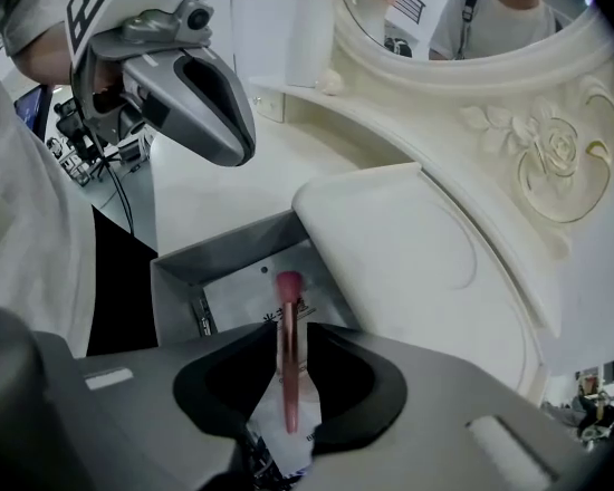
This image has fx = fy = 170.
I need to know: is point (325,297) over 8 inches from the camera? No
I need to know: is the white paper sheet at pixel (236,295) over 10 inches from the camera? No
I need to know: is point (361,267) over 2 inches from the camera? Yes
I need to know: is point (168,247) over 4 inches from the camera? Yes
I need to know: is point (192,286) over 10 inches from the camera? No
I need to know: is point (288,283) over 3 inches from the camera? Yes
